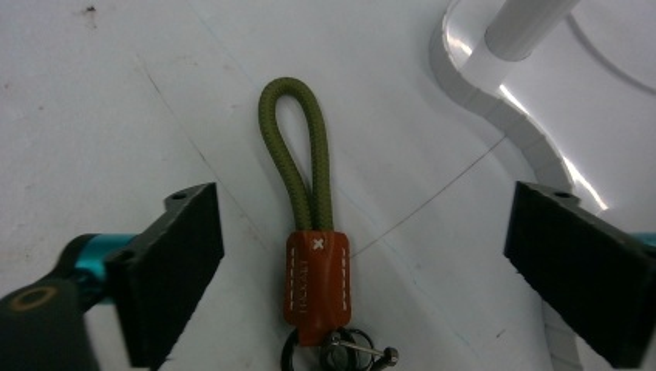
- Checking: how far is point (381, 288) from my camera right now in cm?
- 12.8 cm
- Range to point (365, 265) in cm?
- 13.0 cm
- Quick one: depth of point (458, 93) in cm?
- 14.0 cm
